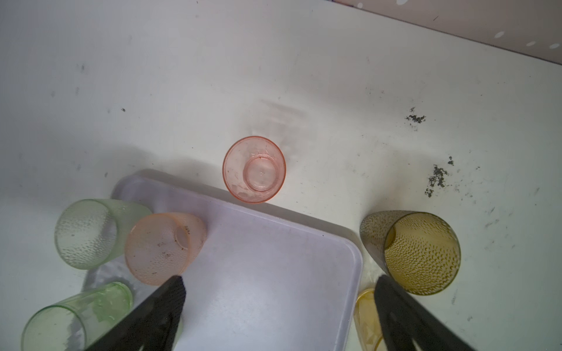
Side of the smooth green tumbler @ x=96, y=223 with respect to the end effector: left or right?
left
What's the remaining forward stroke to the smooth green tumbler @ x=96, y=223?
about 4.7 inches
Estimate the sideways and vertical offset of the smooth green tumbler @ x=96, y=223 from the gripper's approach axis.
left: 8.2 inches, then down: 2.5 inches
